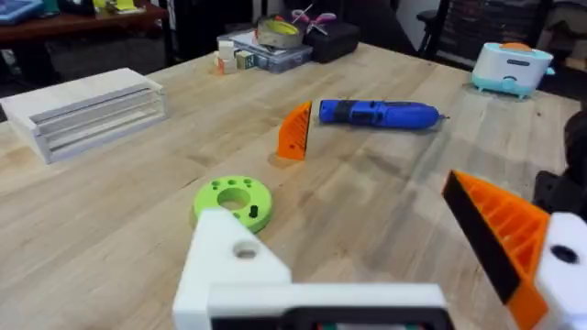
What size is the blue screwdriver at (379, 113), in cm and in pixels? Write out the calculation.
True size ≈ 22.4 cm
Endpoints: (319, 112), (446, 116)
Size in pixels = √((446 - 319)² + (116 - 112)²) = 127 px
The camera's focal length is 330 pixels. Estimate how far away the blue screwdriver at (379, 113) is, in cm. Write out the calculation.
Distance = focal length × true size / size in pixels = 330 × 22.4 / 127 = 58.2 cm
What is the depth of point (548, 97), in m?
0.751
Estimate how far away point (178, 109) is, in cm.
57.2
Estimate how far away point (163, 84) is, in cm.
64.5
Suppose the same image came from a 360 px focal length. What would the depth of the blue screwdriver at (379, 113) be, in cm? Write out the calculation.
Distance = focal length × true size / size in pixels = 360 × 22.4 / 127 = 63.5 cm
